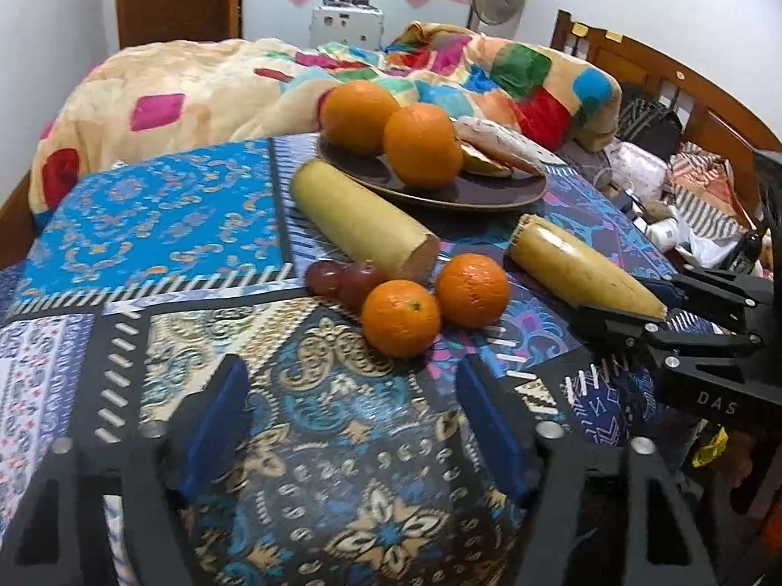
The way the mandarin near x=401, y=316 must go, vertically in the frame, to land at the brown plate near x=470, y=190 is up.
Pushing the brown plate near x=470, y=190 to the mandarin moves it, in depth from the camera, closer
